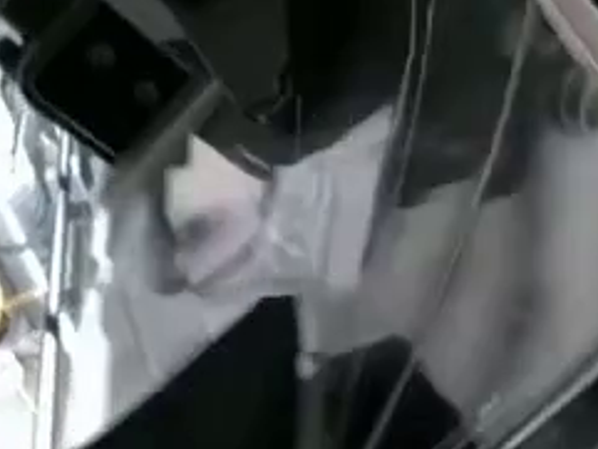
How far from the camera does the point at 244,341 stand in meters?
0.090

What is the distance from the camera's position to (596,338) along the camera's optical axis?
3.15 inches

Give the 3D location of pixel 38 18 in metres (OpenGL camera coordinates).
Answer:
(-0.079, 0.062, -0.241)

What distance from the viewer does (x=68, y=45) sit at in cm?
23.6

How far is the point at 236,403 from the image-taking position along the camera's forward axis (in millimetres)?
74

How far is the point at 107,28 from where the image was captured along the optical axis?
0.237 metres

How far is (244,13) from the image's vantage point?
0.170 metres

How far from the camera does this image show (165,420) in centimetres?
7.1

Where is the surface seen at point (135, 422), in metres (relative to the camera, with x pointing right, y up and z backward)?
(-0.014, -0.017, -0.070)

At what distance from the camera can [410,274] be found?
110mm

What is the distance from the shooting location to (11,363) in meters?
4.718
